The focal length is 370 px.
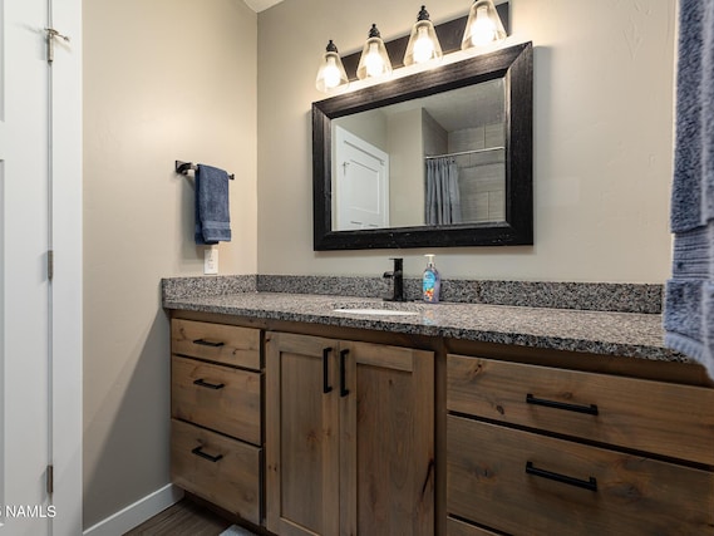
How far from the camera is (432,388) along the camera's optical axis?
984 mm

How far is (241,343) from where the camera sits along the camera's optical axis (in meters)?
1.34

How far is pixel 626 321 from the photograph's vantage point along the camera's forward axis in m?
1.02

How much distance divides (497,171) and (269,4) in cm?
155

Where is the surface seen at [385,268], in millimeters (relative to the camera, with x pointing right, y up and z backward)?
(130, 0, -1660)

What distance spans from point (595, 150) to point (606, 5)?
467 mm

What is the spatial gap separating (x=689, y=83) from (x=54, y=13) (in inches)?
68.8

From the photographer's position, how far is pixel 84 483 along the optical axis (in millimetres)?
1329

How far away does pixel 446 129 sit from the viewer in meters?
1.51

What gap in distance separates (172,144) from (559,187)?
1.57m

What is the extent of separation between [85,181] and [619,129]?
1844 millimetres

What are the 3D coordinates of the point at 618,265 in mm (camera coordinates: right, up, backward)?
(848, 8, -1198)

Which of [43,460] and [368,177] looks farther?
[368,177]

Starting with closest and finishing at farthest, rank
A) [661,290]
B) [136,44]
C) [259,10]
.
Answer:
1. [661,290]
2. [136,44]
3. [259,10]

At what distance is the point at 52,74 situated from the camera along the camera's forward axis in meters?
1.24

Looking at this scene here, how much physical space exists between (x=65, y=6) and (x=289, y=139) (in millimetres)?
950

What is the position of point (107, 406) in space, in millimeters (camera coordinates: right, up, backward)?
(-952, -526, -1403)

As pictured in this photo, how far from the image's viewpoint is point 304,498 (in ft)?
3.95

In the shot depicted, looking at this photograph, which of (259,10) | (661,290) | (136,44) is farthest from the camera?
(259,10)

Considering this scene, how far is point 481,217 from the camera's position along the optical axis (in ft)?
4.70

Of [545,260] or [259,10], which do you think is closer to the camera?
[545,260]

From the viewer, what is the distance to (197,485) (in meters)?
1.48

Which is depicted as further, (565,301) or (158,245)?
(158,245)
